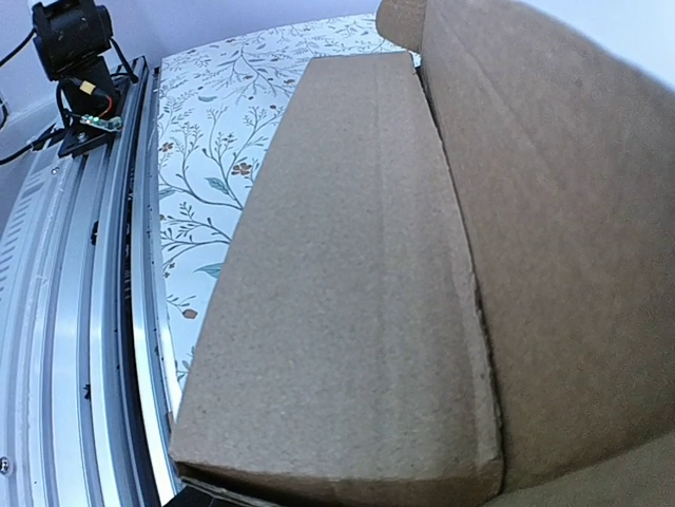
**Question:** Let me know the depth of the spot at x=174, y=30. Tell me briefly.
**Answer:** 481 mm or so.

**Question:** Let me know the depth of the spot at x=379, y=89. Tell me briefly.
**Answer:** 126 mm or so.

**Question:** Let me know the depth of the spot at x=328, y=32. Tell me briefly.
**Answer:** 476 mm or so.

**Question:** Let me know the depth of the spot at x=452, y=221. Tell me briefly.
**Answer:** 74 mm or so.

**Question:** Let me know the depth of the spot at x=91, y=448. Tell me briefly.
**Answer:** 128 mm or so.

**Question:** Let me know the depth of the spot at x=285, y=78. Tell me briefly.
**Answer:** 359 mm or so.

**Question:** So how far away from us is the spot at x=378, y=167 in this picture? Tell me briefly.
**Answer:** Depth: 90 mm.

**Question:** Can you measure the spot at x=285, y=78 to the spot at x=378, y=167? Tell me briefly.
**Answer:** Around 323 mm, point to point.

